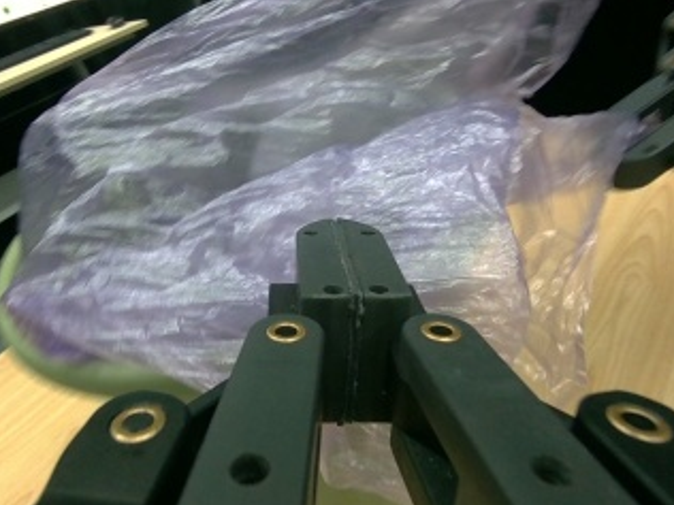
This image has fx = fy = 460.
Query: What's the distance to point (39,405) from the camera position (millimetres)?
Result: ~382 mm
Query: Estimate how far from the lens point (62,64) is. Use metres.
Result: ~1.430 m
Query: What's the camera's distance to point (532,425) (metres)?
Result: ~0.057 m
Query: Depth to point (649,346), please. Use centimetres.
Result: ~32.4 cm
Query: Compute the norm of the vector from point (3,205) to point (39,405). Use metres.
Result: ~1.688 m
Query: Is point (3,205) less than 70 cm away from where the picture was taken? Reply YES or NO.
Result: NO
